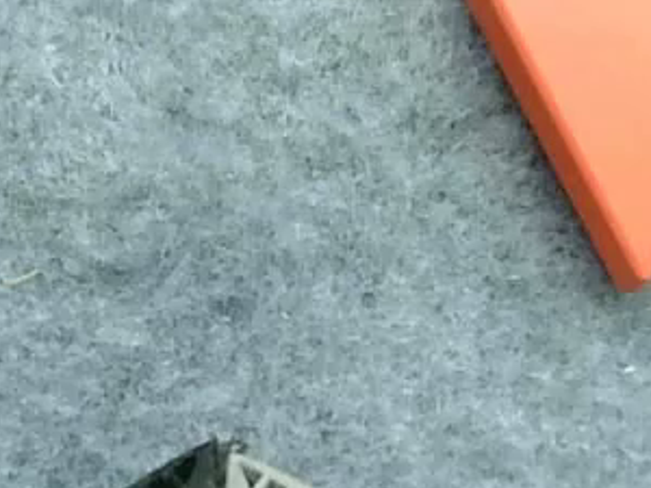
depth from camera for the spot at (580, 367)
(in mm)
133
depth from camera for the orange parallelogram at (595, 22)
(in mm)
132
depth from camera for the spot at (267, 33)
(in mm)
142
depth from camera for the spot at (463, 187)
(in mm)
137
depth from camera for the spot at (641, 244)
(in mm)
127
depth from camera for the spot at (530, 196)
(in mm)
137
